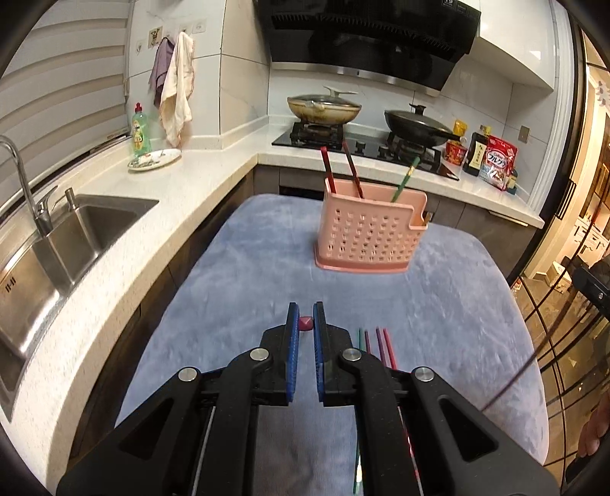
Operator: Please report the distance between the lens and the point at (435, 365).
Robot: 0.278 m.
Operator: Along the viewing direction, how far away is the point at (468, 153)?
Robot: 0.898 m.
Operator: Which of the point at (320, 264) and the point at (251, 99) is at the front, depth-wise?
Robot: The point at (320, 264).
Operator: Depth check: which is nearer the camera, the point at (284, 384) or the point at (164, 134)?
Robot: The point at (284, 384).
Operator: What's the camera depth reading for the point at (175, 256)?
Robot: 0.406 m.
